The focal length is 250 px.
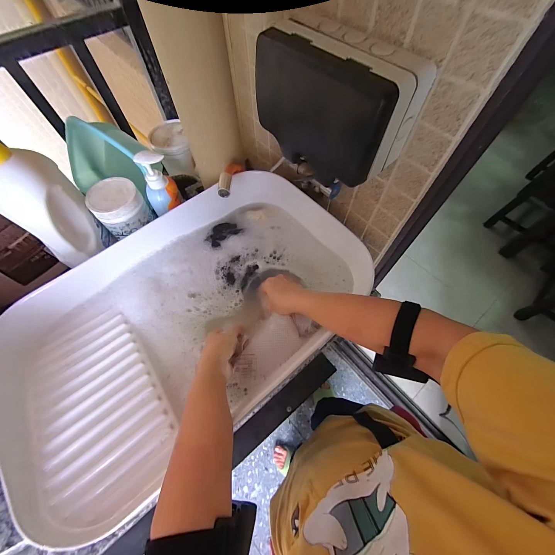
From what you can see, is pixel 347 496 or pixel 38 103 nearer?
pixel 347 496

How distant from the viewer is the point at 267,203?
1.882ft

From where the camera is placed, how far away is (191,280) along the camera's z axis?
19.73 inches

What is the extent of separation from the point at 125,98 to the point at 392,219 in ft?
4.715

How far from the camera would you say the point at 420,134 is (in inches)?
12.73

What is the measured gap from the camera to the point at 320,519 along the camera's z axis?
0.313 metres

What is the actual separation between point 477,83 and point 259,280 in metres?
0.396

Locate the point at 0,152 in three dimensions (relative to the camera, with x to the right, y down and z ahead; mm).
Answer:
(-412, -186, 374)

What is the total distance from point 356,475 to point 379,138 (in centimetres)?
45.2

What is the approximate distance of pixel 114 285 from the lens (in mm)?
494

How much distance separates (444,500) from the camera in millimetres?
225

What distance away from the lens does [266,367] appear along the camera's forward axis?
0.413m

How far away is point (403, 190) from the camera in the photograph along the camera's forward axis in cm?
39.1

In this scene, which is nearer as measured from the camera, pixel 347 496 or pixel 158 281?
pixel 347 496

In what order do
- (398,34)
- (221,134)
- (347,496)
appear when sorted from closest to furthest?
(398,34), (347,496), (221,134)

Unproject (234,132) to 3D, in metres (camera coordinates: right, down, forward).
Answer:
(-0.086, -0.290, 0.506)

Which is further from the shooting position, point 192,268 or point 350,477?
point 192,268

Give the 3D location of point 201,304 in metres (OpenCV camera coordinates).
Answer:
(-0.146, 0.053, 0.487)

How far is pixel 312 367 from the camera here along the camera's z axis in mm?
621

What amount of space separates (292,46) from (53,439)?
596mm

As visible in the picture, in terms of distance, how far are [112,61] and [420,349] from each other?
157.9 centimetres

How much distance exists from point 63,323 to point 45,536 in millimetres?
306

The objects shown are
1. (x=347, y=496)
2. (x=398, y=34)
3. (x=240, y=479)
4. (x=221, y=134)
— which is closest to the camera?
(x=398, y=34)
